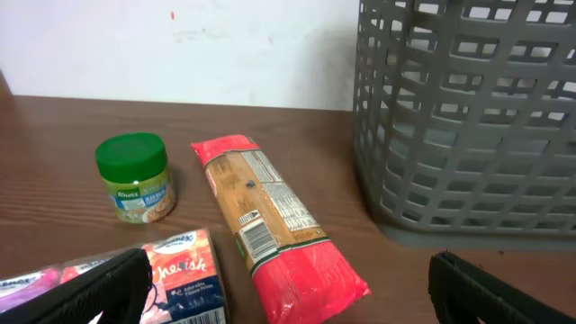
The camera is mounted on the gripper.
Along the approach direction, how far must the gripper still advance to reach the long multicoloured tissue pack located at (186, 298) (inches)? Format: JSON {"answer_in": 2.7}
Figure out the three-component gripper-frame offset to the red pasta packet located at (309, 283). Give it in inches. Format: JSON Positive means right and down and forward. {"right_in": 0.6, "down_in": 4.8, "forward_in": 4.0}
For alignment with the long multicoloured tissue pack located at (186, 298), would you move the gripper left or right? Format: JSON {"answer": "left"}
Determine, in the wrist camera frame, whether the TCP must shift up or down to point straight at the long multicoloured tissue pack located at (186, 298). Format: JSON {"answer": "down"}
